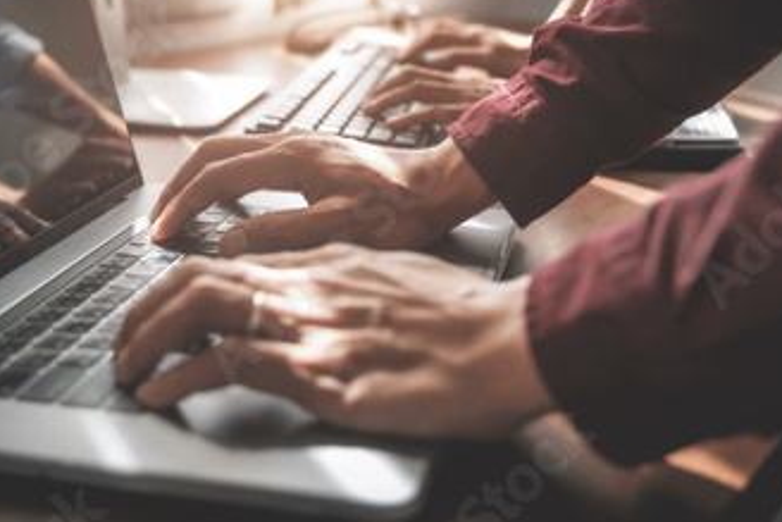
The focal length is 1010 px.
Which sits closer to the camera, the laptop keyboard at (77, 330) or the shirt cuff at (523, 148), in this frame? The laptop keyboard, I think.
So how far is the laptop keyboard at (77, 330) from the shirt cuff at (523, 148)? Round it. Just about 0.28 m.
